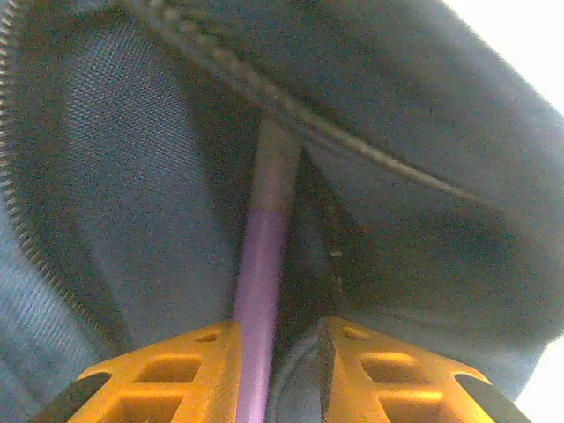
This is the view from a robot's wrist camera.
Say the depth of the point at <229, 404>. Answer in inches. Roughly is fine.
~3 in
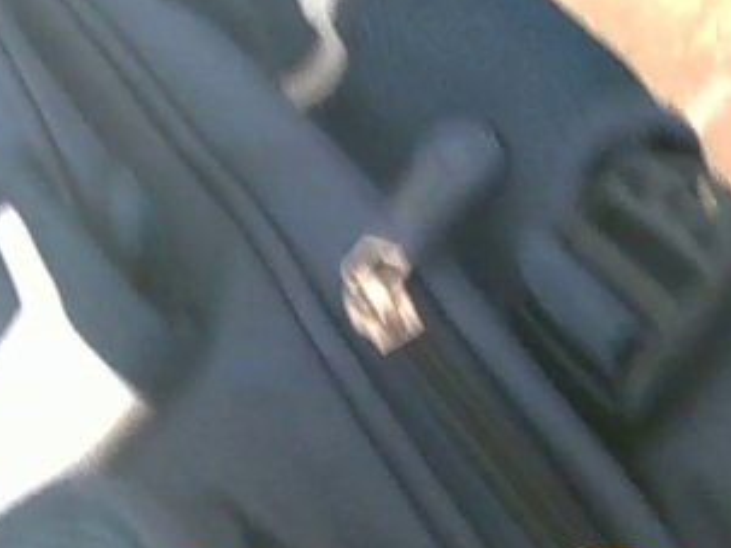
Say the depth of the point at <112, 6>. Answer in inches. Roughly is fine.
~8 in
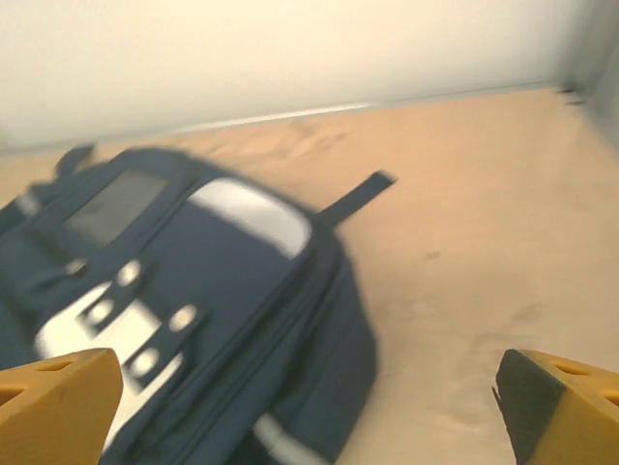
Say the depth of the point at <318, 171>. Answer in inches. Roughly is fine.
~17 in
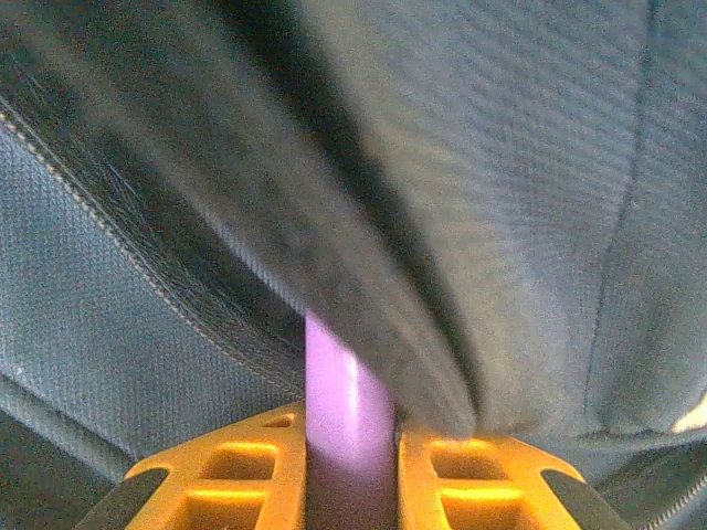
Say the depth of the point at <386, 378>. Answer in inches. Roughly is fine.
~3 in
